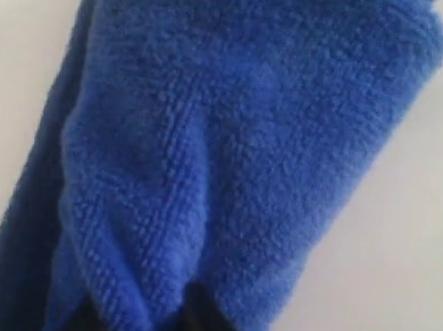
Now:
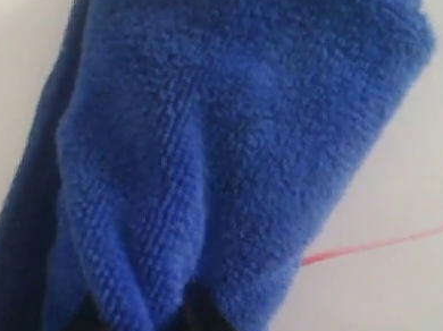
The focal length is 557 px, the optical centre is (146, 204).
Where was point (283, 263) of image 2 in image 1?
moved
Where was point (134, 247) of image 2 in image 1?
moved
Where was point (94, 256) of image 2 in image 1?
moved
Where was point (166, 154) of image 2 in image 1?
moved
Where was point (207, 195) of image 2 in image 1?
moved
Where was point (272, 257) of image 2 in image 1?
moved
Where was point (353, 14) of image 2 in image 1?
moved
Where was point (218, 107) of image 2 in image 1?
moved
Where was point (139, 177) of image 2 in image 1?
moved
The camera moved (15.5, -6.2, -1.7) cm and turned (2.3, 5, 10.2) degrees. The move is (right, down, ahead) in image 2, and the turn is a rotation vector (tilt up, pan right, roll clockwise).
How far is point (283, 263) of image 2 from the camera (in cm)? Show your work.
In image 1: it moved, so can't triangulate
Depth: about 12.1 cm
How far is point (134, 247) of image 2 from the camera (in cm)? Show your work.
In image 1: it moved, so can't triangulate
Depth: about 10.9 cm
